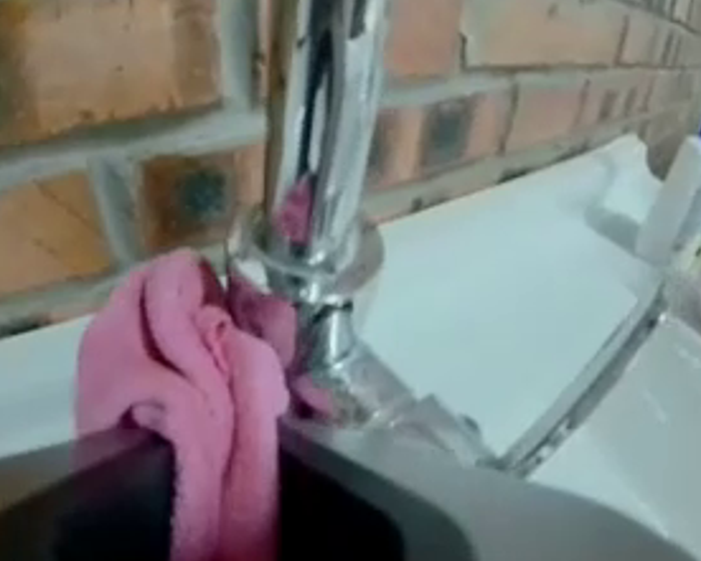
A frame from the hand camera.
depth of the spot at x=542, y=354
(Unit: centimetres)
About 23.9 centimetres.

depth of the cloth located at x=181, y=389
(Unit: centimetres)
About 9.0 centimetres.

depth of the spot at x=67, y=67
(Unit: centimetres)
About 8.2 centimetres.

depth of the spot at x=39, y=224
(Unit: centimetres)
About 10.7 centimetres.

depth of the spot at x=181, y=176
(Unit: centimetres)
About 13.2 centimetres.

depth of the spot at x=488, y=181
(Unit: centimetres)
About 28.1 centimetres.

